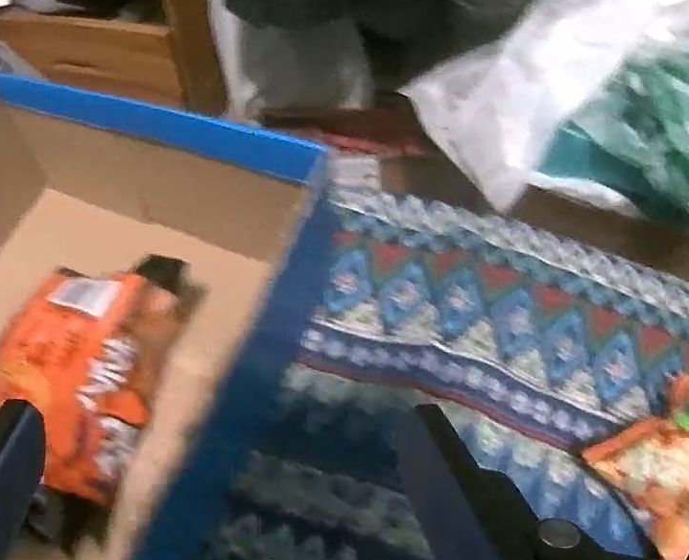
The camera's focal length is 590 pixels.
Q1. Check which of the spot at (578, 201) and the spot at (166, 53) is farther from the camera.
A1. the spot at (166, 53)

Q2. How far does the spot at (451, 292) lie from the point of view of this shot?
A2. 322 mm

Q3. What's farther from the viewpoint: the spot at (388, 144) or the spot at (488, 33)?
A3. the spot at (388, 144)

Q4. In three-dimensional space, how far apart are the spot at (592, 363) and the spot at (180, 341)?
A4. 234 mm

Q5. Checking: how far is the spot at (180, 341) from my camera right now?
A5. 322 mm

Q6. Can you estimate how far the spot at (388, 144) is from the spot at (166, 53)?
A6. 321 mm

